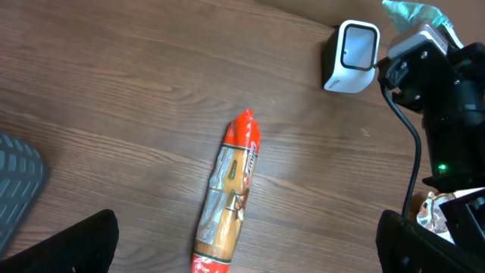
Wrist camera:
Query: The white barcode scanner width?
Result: 4.1 in
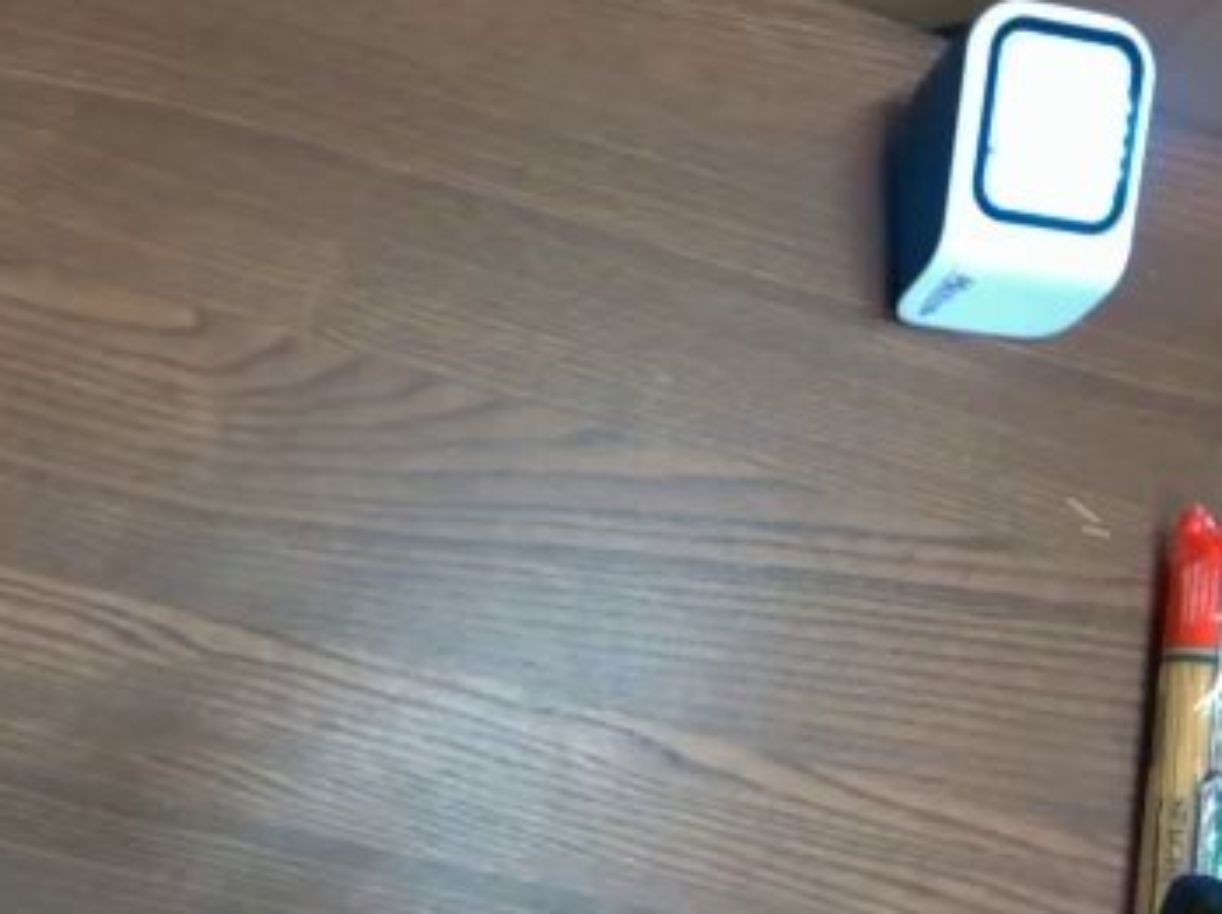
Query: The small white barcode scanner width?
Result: 4.2 in
